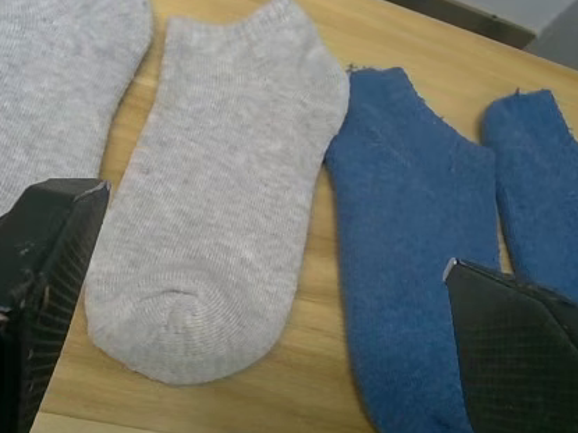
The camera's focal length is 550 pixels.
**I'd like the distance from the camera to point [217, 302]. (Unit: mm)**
208 mm

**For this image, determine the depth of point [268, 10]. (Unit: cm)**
27.3 cm

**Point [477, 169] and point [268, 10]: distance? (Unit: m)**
0.133 m

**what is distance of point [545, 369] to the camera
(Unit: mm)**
78 mm

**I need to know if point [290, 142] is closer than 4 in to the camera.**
no

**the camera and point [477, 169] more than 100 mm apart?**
yes

